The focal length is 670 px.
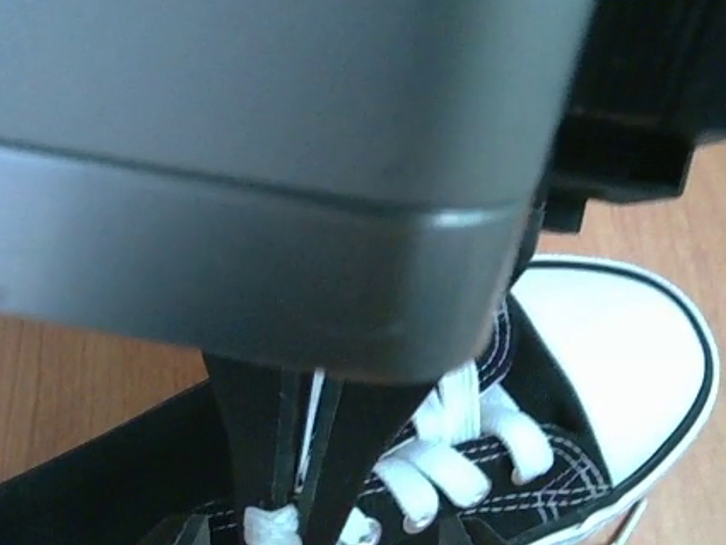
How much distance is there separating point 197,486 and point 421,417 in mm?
62

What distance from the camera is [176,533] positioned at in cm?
8.5

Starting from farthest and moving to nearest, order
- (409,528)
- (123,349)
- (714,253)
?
(714,253) > (123,349) > (409,528)

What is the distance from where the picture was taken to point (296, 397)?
10.3cm

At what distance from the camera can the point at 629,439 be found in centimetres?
18.2

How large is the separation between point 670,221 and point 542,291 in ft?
0.30

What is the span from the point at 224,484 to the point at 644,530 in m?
0.14

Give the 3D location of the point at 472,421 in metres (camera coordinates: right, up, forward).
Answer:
(0.028, -0.038, 0.172)

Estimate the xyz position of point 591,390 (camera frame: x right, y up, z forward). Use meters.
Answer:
(0.062, -0.032, 0.184)

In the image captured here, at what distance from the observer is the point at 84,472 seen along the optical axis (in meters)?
0.17

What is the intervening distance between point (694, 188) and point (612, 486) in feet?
0.46

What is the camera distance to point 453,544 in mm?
89

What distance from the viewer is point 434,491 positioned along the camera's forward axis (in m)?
0.16

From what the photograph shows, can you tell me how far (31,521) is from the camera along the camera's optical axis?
164mm

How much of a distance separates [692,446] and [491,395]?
0.09 metres

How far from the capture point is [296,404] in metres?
0.10

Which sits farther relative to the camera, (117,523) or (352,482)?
(117,523)

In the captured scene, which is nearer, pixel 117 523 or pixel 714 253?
pixel 117 523

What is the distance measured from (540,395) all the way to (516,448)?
0.02 meters

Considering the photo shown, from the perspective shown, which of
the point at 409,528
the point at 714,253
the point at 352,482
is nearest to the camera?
the point at 352,482

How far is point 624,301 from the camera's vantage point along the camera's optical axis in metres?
0.20

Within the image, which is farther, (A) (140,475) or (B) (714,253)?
(B) (714,253)

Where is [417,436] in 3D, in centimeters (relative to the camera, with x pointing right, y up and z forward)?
(1.4, -4.2, 16.9)
